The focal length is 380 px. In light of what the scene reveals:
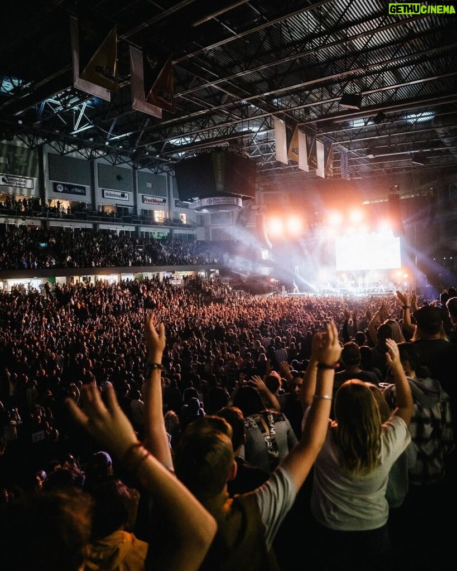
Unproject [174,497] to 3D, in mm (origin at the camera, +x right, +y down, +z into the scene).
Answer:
(-158, 619, 1114)

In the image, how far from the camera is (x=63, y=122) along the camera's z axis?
2202 centimetres

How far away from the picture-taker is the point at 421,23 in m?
11.6

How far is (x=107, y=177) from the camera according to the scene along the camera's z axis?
30.9m

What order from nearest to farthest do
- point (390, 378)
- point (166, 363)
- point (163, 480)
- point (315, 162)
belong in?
point (163, 480), point (390, 378), point (166, 363), point (315, 162)

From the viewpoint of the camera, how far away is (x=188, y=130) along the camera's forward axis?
955 inches

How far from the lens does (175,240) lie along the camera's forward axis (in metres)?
35.9

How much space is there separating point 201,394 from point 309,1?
1054cm

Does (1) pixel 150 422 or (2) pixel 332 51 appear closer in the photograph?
(1) pixel 150 422

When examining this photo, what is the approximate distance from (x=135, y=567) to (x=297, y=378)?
8.41ft

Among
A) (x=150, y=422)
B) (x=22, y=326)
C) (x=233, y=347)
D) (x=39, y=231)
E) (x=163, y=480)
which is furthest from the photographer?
(x=39, y=231)

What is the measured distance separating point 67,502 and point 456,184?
28.5 meters

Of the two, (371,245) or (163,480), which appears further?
(371,245)

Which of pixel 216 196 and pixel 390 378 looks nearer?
pixel 390 378

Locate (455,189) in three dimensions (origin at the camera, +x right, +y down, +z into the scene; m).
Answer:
(14.53, -6.12, 24.38)

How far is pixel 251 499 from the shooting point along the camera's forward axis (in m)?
1.38

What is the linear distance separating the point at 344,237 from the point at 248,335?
67.3 feet

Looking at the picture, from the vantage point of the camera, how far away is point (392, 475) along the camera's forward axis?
7.99ft

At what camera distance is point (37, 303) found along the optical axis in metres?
16.2

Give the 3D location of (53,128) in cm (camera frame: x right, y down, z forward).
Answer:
(-1008, -904, 2192)

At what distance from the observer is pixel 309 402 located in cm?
234

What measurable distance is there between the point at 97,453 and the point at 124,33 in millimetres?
11814

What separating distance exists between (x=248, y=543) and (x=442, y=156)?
92.0 ft
